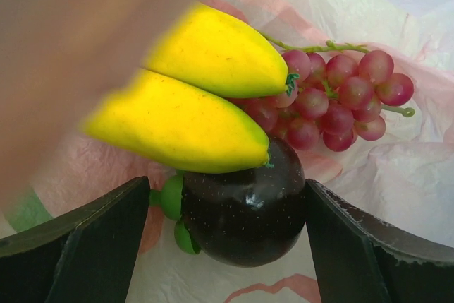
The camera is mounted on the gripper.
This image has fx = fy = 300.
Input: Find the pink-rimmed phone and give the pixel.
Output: No pink-rimmed phone visible
